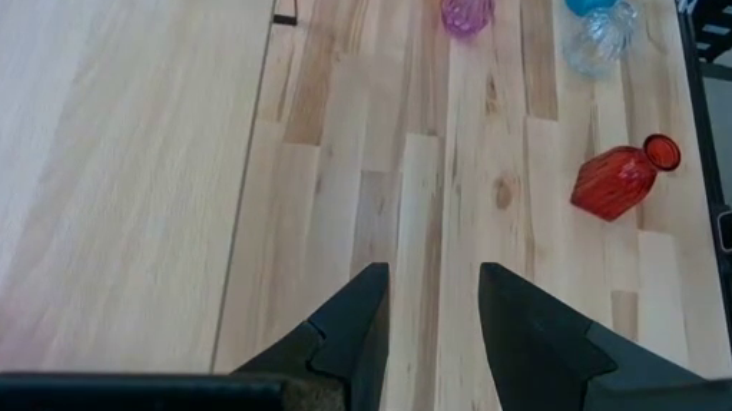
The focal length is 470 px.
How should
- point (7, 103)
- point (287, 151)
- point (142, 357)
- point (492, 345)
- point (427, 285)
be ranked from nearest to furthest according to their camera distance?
point (492, 345)
point (142, 357)
point (7, 103)
point (427, 285)
point (287, 151)

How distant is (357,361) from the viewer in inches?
2.52

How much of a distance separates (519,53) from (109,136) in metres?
0.448

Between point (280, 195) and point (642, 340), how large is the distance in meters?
0.394

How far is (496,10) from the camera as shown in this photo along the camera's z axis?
568mm

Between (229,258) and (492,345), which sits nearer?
(492,345)

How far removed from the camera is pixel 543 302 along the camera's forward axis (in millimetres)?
81

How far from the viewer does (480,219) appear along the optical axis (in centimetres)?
47.7

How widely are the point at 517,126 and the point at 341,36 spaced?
0.226 m

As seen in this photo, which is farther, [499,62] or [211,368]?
[499,62]

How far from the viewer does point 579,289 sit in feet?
1.518

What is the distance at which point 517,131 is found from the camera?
0.515 m

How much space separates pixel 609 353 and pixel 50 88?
36.5cm

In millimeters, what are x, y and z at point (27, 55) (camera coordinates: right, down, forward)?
(-226, -101, 324)

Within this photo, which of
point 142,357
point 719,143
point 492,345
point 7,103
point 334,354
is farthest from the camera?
point 719,143

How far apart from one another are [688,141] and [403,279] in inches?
15.62

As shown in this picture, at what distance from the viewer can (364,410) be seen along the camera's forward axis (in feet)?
0.236

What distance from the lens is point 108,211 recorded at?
0.973 feet

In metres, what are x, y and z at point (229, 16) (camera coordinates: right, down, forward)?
(-0.100, -0.140, 0.350)

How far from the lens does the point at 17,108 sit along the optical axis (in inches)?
12.25

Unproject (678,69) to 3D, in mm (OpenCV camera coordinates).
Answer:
(406, -177, 570)

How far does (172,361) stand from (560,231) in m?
0.386

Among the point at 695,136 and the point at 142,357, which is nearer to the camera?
the point at 142,357
